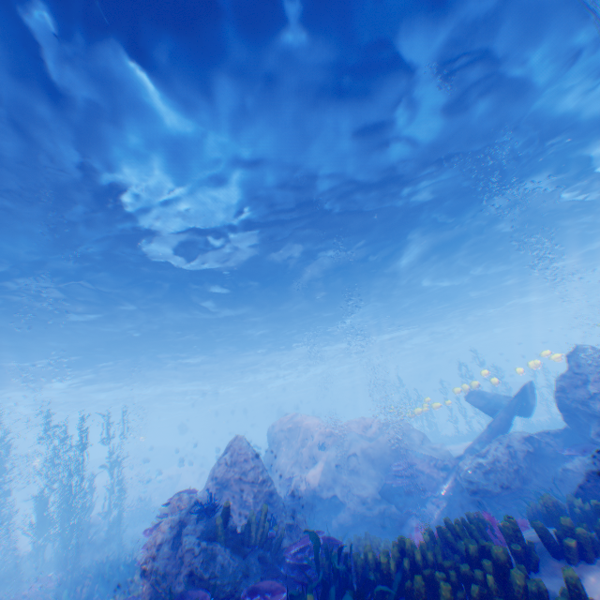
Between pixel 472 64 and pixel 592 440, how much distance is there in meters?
12.1

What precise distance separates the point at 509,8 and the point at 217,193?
31.0 ft

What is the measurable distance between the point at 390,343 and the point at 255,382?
22453 millimetres

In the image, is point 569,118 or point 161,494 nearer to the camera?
point 569,118

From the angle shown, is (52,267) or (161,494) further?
(161,494)

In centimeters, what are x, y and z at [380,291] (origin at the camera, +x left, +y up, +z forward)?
(-617, 69, 2311)

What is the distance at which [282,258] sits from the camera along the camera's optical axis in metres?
15.8

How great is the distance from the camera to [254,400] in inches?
2827

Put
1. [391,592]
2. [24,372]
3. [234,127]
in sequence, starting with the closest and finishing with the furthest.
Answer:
[391,592] → [234,127] → [24,372]

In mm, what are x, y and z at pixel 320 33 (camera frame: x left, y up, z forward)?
(-473, 6258, 7039)

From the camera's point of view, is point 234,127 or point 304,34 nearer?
point 304,34

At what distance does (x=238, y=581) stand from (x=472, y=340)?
62.0 metres

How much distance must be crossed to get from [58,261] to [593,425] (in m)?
20.5

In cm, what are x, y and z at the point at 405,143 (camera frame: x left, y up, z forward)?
(-371, 550, 1056)

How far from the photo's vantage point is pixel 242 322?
22938 millimetres

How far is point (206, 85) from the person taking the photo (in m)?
7.55

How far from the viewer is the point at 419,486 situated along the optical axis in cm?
1282

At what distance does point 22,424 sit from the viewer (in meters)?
40.1

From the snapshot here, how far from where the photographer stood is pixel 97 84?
23.1 feet

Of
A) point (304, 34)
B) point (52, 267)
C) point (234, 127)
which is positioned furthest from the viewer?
point (52, 267)

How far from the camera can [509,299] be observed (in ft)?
112

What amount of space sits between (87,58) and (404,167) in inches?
395

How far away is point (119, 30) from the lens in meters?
6.25
